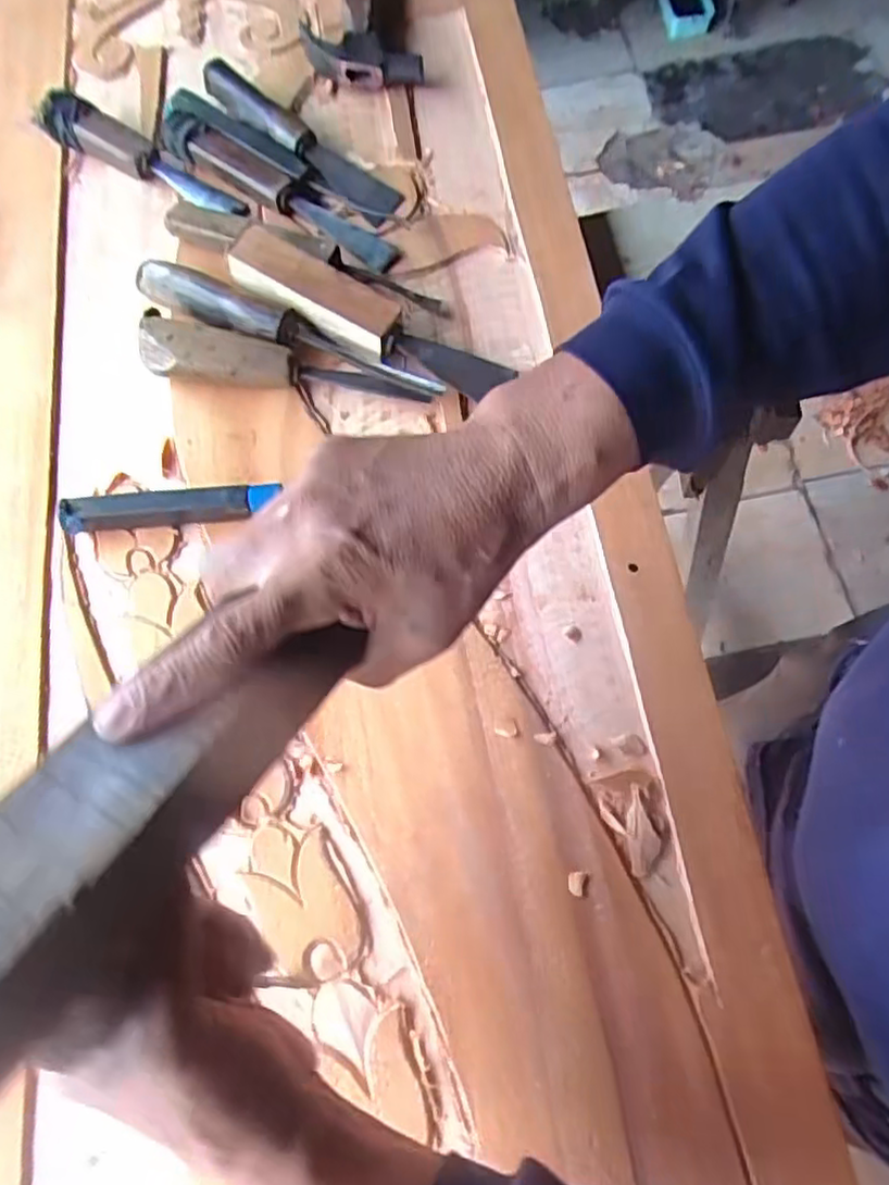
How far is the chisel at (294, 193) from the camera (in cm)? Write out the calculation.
Opposite edges: (162, 122), (398, 261)
Real span ≈ 21.2 cm
Span in pixels = √((398 − 162)² + (261 − 122)²) = 274 px
Focal length ≈ 730 px
Distance from the camera = focal length × real span ÷ span in pixels = 730 × 21.2 ÷ 274 = 56.5 cm
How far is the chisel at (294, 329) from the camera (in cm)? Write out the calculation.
Opposite edges: (137, 268), (438, 395)
Real span ≈ 23.3 cm
Span in pixels = √((438 − 137)² + (395 − 268)²) = 327 px
Distance from the camera = focal length × real span ÷ span in pixels = 730 × 23.3 ÷ 327 = 52.0 cm
